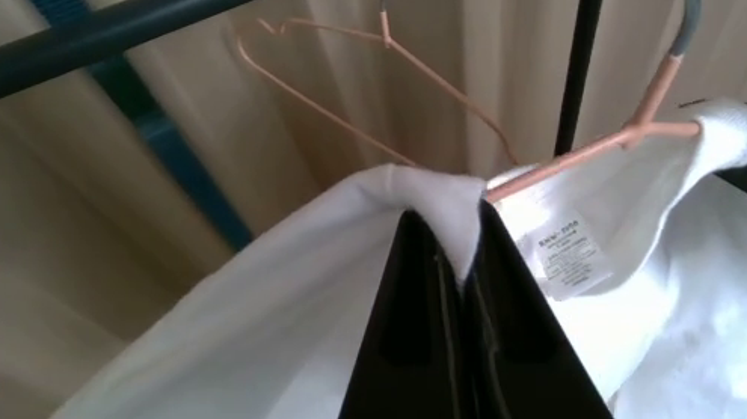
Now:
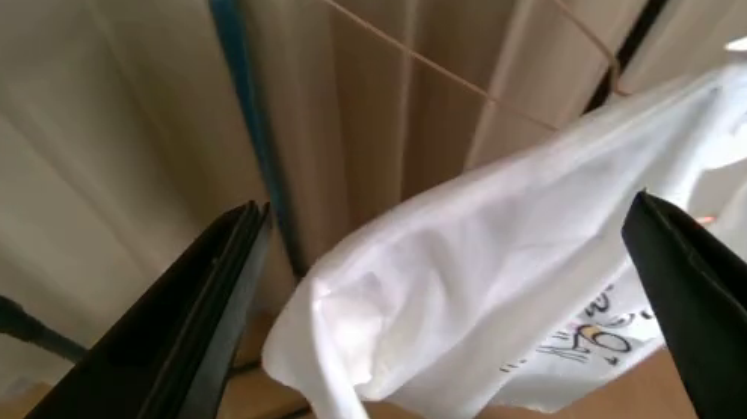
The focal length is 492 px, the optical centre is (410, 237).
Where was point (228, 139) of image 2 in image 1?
[204, 246]
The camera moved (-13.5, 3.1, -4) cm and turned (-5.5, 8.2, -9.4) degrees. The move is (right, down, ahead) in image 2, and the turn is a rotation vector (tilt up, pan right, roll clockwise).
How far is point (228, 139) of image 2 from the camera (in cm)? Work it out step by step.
Same point in image 1: (204, 246)
Lens distortion: small
Without the rotation = (204, 246) rotated by (5.5, -8.2, 9.4) degrees = (119, 155)
Disparity in x = 119 - 228 = -109 px
Pixels from centre = 119 - 410 = -291 px
Depth = (focal length × move right - pixels from centre × move ahead) / disparity = (492 × (-13.5) - (-291) × (-4)) / (-109) = (-6642 - 1164) / (-109) = -7806 / (-109) = 71.6 cm
